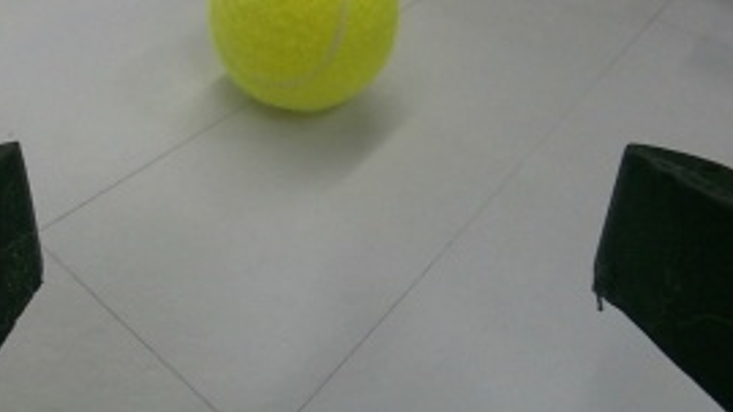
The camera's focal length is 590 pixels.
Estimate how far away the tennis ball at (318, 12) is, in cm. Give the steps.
Physical size ~ 6.1 cm
Opposite edges: (211, 12), (396, 12)
Size in the image = 396 - 211 = 185 px
Distance = focal length * physical size / size in the image = 590 * 6.1 / 185 = 19.5 cm
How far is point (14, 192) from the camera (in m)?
0.087
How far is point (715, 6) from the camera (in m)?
0.328
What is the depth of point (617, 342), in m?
0.169
